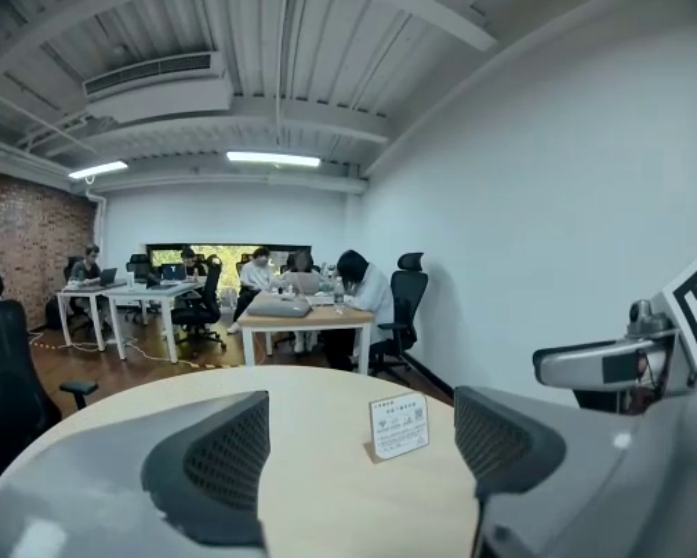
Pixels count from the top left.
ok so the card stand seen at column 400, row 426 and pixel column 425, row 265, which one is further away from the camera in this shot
Pixel column 425, row 265 is the more distant one.
